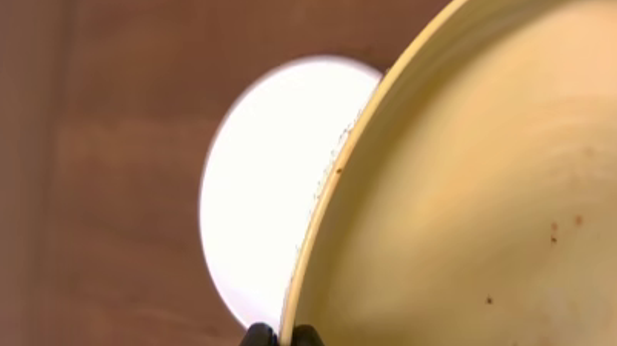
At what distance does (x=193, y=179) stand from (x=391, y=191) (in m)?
0.317

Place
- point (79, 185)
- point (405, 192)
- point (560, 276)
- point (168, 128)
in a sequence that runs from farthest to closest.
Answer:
point (79, 185), point (168, 128), point (560, 276), point (405, 192)

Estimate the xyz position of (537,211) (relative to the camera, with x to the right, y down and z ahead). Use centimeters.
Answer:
(6.2, 1.0, 13.9)

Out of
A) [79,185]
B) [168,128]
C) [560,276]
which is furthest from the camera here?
[79,185]

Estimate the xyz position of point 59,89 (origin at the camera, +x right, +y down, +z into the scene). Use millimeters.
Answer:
(-293, -97, 569)

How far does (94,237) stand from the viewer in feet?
1.627

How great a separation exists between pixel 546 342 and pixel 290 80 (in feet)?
0.780

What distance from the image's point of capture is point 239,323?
0.366 meters

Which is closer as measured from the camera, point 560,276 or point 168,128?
point 560,276

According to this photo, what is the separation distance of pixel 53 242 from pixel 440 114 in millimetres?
536

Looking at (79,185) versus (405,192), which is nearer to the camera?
(405,192)

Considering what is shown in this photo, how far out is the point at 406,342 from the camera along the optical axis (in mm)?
127

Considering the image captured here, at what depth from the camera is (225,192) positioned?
1.224 feet

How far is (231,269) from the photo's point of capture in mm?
362

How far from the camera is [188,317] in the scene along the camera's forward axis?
399mm

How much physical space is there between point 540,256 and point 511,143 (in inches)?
1.32

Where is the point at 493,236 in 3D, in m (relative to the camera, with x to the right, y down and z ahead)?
(0.049, 0.017, 0.135)

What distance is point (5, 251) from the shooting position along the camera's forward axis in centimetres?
53.4

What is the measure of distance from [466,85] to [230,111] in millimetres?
293

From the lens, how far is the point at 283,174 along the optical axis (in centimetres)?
34.8

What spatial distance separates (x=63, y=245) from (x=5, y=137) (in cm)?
13.5

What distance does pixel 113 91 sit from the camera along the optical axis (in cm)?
50.6

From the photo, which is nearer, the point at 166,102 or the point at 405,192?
the point at 405,192
